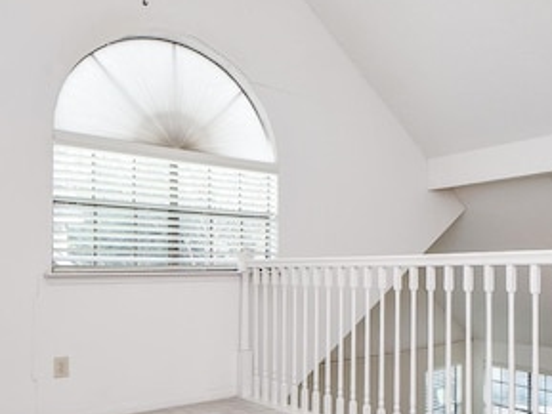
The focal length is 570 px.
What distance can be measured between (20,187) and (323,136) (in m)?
2.14

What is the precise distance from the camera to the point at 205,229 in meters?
4.01

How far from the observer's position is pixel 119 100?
380 cm

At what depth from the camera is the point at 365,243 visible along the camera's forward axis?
4695 millimetres

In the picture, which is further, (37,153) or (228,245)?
(228,245)

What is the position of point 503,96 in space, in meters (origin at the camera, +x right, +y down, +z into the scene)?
(1.62, -0.79, 3.95)

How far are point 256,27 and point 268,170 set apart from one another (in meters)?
1.03

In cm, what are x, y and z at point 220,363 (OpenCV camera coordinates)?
(-35, 106, 391)

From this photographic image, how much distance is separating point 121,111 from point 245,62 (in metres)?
0.98

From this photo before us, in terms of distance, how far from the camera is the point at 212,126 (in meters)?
4.11

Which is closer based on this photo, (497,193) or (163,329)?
(163,329)

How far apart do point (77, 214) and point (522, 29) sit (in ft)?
9.50

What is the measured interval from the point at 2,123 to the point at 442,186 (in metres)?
3.24

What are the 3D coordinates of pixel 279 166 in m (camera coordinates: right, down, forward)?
(0.06, -0.28, 4.32)

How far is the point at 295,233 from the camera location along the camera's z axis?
4.35 meters

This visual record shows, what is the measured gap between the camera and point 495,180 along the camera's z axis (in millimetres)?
4410

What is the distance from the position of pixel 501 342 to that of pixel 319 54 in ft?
13.3

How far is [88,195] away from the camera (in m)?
3.62

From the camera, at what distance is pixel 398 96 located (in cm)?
471

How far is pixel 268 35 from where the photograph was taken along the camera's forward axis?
14.5 ft

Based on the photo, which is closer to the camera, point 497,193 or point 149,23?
point 149,23
